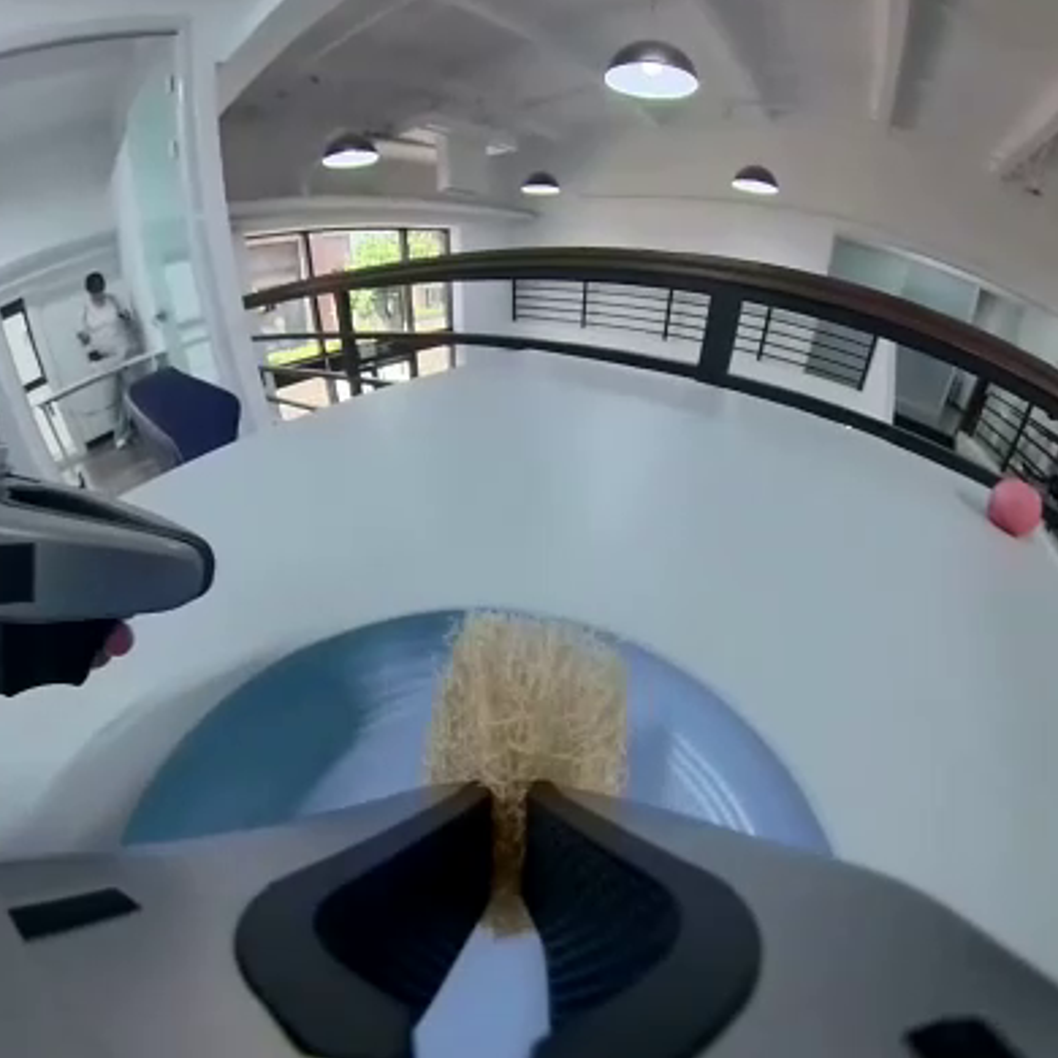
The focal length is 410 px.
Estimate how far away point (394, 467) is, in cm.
40.7
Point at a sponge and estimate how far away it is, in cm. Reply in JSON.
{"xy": [527, 698], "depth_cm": 11.3}
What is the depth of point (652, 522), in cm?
33.2
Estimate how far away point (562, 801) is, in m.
0.094
